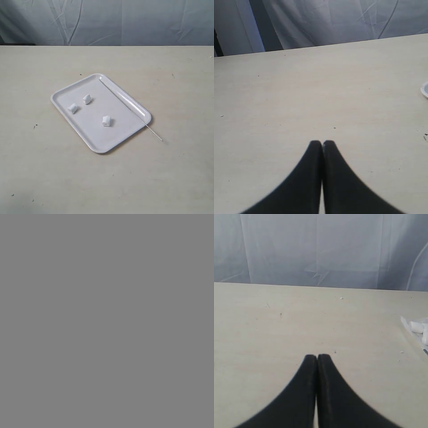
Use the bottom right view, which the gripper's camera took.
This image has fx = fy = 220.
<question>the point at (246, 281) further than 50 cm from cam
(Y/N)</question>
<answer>Y</answer>
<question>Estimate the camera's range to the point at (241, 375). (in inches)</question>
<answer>14.4 in</answer>
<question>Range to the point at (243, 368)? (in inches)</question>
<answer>14.9 in</answer>
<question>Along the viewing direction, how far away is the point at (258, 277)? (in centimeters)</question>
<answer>80.8 cm</answer>
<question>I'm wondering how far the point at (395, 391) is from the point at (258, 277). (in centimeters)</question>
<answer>63.3 cm</answer>
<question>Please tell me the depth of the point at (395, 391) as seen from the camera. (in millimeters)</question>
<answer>356 mm</answer>
